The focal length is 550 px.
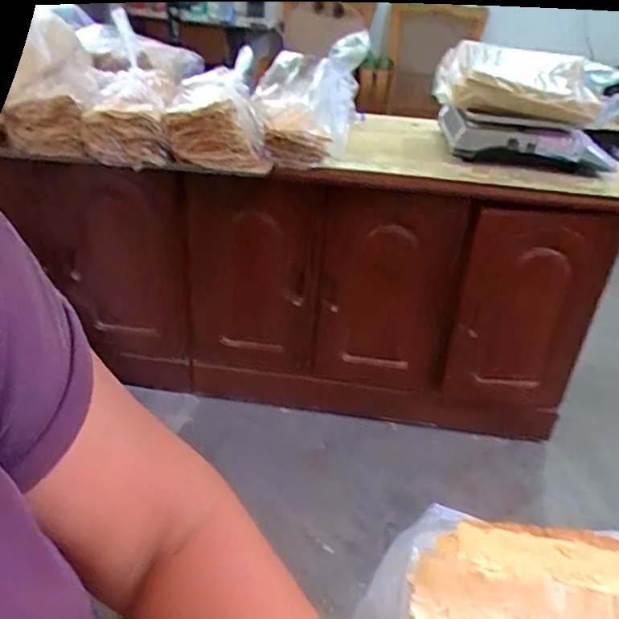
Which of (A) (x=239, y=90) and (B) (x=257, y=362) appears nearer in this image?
(A) (x=239, y=90)

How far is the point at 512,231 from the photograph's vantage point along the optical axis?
3.799 feet

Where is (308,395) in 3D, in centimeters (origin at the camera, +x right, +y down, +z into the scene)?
(-0.3, 22.9, 145.7)

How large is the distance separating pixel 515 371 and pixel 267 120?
83.6 centimetres

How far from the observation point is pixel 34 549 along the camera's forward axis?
0.228m

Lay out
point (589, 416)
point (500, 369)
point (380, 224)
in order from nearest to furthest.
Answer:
point (380, 224)
point (500, 369)
point (589, 416)

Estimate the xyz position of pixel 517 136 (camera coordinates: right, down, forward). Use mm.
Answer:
(426, -355, 1130)

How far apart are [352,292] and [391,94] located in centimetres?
139.4

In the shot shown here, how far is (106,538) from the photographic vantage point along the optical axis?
0.300 meters

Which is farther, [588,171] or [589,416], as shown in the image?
[589,416]

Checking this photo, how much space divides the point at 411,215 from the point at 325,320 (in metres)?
0.344

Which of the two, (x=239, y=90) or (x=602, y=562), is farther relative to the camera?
(x=239, y=90)

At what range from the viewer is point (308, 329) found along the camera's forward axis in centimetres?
137.1

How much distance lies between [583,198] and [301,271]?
1.973ft

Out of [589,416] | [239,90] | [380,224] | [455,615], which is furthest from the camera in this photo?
[589,416]

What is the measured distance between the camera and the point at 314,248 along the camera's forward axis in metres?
1.234

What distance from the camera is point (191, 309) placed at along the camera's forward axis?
1.358 meters

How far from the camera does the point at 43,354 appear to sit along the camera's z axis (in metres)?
0.249

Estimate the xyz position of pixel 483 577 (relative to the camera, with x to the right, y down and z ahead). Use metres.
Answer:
(0.145, 0.224, 0.459)

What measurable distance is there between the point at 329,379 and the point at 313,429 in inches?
5.59

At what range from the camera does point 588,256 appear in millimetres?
1144

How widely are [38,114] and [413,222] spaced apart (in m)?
0.745

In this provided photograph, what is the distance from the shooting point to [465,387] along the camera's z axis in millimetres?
1413
